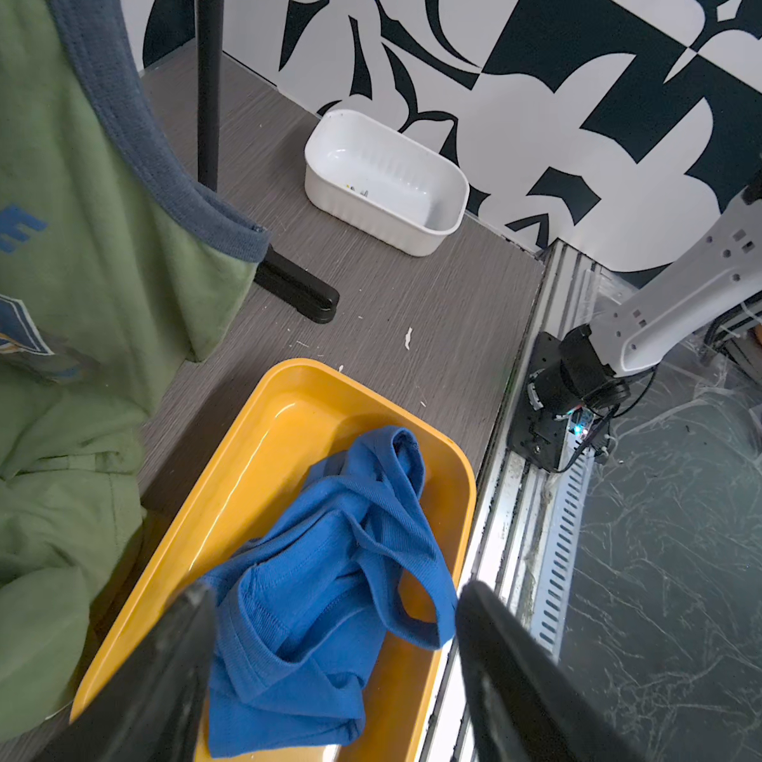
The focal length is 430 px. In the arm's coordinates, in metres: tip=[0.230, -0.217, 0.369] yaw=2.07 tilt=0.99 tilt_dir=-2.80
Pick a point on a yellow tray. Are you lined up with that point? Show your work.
Yellow tray: pixel (306, 414)
Going straight down, the gripper lands at: (248, 614)
Error right in the picture: about 0.055 m
Error up in the picture: about 0.192 m
Picture right, in the arm's axes = (cos(yaw), sin(yaw)) = (cos(2.07), sin(2.07)) = (-0.479, 0.878)
Picture up, in the arm's axes = (-sin(yaw), cos(yaw)) = (-0.878, -0.479)
Move = error right * picture right + error up * picture up = 0.055 * (-0.479, 0.878) + 0.192 * (-0.878, -0.479) = (-0.195, -0.044) m
Target = tip + move = (0.230, -0.217) + (-0.195, -0.044) = (0.035, -0.261) m
Length of the move = sqrt((-0.195)^2 + (-0.044)^2) = 0.200 m
Lined up (within 0.02 m)? 0.200 >= 0.02, so no
